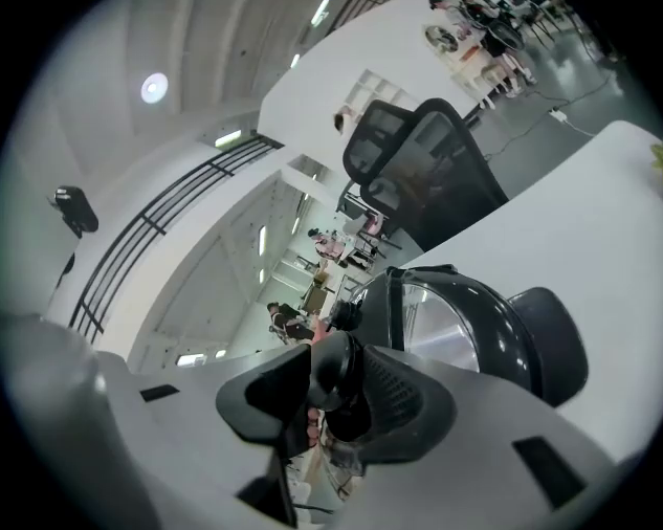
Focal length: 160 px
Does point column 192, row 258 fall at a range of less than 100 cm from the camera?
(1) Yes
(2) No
2

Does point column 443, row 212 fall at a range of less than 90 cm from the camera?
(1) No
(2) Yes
2

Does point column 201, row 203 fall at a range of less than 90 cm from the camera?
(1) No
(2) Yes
1

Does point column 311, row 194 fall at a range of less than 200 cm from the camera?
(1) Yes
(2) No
2

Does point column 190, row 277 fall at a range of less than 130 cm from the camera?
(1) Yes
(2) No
2

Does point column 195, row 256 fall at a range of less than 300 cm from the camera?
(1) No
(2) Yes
2

